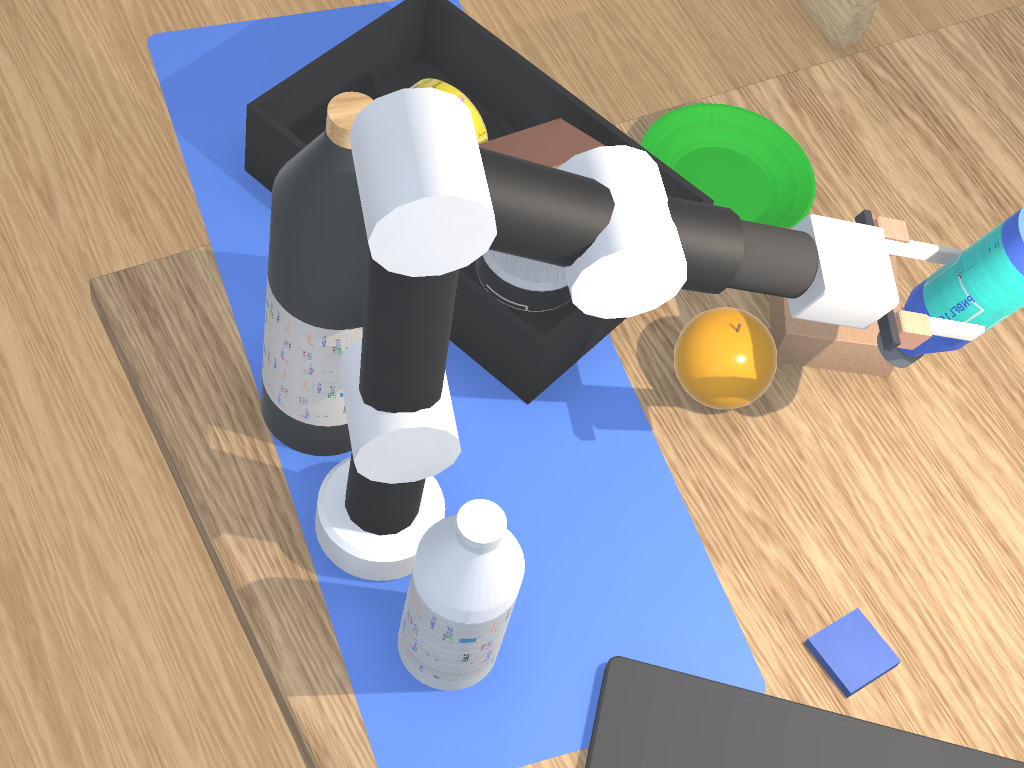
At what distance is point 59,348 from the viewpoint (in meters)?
2.066

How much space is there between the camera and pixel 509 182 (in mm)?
895

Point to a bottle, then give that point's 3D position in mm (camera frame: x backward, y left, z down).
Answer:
[460, 597], at (-1037, 31, 128)

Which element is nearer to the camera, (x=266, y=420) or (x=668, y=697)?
(x=668, y=697)

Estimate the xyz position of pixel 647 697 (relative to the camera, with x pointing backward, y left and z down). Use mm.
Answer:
(-1143, -90, 208)

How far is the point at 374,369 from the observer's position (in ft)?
3.293

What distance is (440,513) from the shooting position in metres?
1.172

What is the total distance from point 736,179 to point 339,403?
0.436 m

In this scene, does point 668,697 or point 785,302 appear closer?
point 668,697

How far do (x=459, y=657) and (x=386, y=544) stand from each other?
3.96 inches

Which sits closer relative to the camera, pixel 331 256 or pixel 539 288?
pixel 331 256

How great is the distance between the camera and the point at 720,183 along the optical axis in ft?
4.655

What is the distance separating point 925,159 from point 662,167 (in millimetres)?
284

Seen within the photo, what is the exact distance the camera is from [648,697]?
1144mm

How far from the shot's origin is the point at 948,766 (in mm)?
1148

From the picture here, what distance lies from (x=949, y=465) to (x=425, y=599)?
46.0cm

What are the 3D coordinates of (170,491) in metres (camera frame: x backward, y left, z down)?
(-1.982, 0.393, 0.124)

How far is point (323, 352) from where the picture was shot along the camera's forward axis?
3.661 ft
